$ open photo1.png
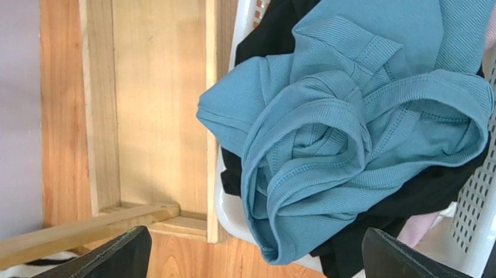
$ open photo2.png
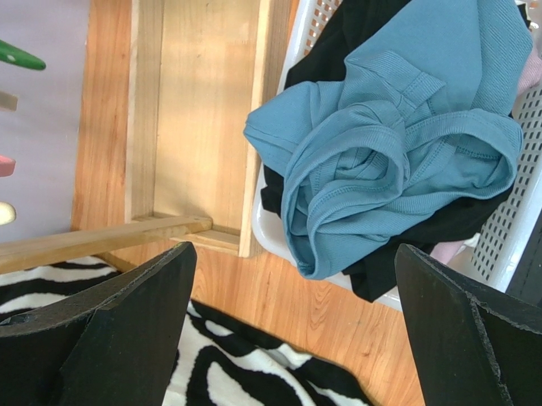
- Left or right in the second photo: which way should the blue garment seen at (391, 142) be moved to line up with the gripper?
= left
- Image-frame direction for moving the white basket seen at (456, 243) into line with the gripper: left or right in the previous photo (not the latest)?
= left
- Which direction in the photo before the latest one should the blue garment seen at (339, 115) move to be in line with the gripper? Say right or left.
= left
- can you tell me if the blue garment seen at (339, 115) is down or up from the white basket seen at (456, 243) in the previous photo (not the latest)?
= up
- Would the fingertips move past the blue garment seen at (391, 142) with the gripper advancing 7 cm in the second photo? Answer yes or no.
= No
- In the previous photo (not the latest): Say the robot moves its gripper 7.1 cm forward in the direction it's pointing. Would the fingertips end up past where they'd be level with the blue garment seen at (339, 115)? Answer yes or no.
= No
